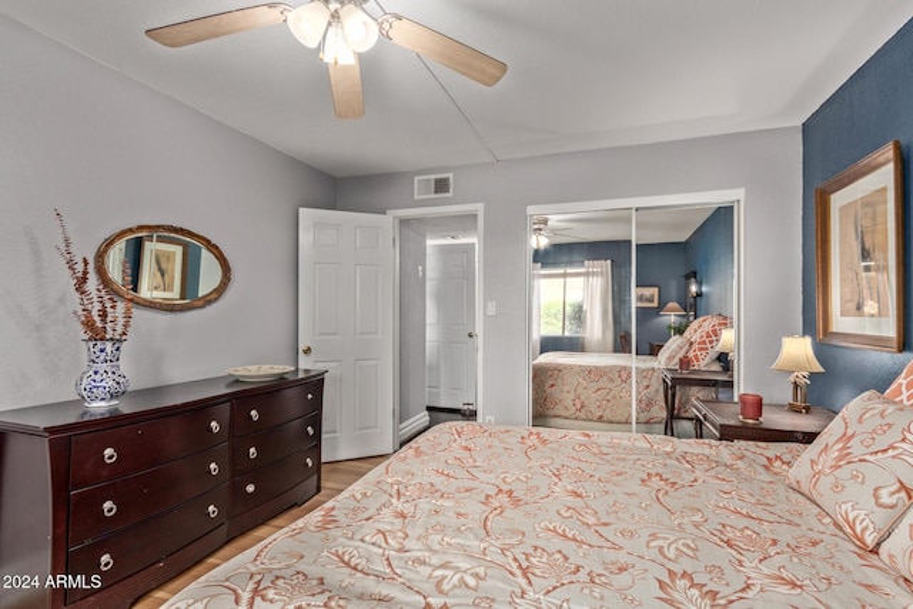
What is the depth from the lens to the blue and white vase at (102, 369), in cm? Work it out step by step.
Edges: (102, 340), (102, 408)
Real size parallel to the image plane ≈ 30.4 cm
Size in the image = 408 - 340 = 68 px
Focal length ≈ 450 px
Depth = focal length · real size / size in the image = 450 · 30.4 / 68 = 201.2 cm
